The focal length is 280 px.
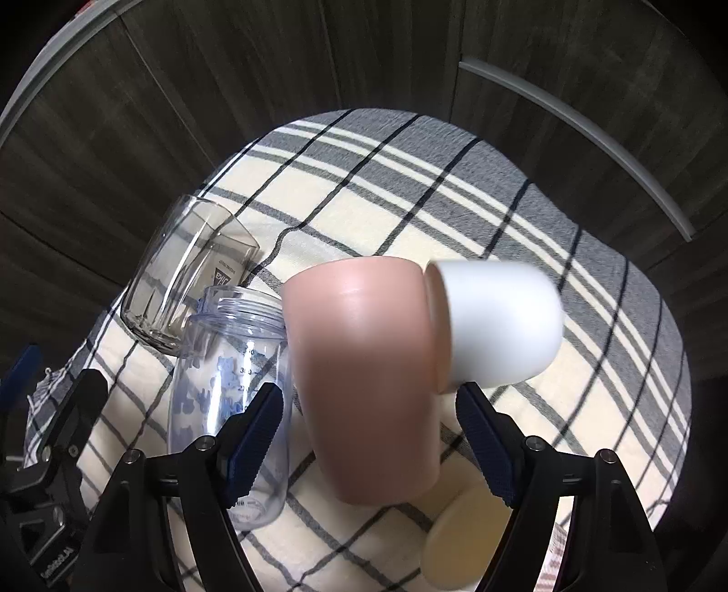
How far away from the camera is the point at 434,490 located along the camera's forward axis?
0.15 meters

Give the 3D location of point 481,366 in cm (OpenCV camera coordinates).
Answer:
(4.8, 2.3, 11.1)

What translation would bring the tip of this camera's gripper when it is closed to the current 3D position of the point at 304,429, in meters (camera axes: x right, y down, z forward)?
(-0.041, 0.037, 0.034)

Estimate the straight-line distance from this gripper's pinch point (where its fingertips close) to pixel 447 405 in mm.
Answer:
61

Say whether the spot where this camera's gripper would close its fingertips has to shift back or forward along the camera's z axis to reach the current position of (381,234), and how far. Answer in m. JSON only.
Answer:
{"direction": "forward", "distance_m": 0.066}

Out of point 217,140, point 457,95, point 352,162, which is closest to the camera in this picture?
point 352,162

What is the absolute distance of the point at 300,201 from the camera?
20.9 cm

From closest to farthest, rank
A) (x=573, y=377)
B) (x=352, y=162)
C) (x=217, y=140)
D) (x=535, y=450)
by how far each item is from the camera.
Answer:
(x=535, y=450) → (x=573, y=377) → (x=352, y=162) → (x=217, y=140)

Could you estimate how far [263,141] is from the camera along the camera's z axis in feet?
0.78

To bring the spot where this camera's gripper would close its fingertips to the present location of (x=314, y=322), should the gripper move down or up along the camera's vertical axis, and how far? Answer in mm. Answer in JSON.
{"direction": "up", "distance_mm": 33}

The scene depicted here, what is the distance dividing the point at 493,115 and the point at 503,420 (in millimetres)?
623

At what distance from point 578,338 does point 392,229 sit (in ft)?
0.53

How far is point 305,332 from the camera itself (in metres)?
0.11

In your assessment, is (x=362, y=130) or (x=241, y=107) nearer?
(x=362, y=130)

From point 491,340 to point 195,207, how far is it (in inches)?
7.15

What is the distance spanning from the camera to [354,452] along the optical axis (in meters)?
0.10

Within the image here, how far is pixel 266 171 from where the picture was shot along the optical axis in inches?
8.77

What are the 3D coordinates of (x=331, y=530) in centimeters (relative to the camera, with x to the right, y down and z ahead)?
(-2.4, 14.3, 14.3)

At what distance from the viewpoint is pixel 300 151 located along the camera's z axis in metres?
0.23

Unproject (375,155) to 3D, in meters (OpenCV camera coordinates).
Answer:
(0.006, -0.136, 0.217)

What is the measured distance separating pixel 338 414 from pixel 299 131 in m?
0.27

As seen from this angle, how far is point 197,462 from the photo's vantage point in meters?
0.06

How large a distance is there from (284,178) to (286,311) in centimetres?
15.7

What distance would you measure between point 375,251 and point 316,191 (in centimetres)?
7.5

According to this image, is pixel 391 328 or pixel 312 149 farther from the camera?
pixel 312 149

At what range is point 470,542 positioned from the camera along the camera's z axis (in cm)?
12.6

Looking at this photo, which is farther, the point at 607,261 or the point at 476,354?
the point at 607,261
